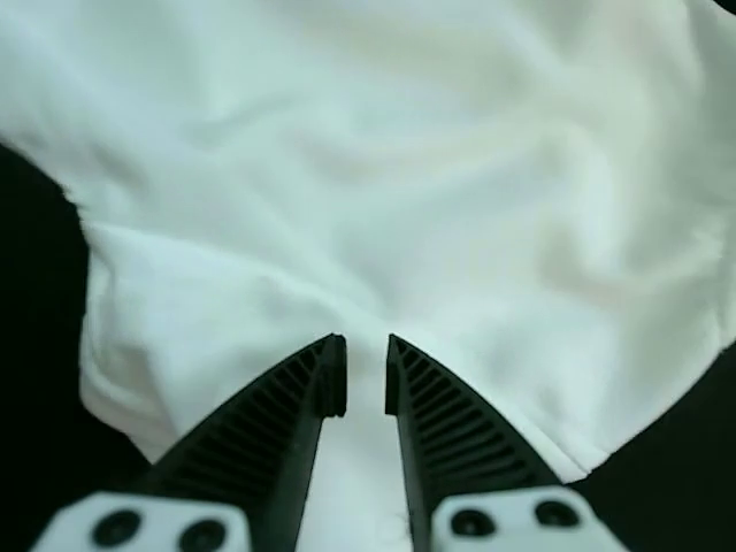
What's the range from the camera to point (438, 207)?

About 0.16 metres

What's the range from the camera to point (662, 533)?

About 0.17 metres

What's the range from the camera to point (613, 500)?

About 0.17 metres

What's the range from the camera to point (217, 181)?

About 0.14 metres

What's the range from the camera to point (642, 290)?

About 0.17 metres

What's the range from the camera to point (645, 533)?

About 0.17 metres

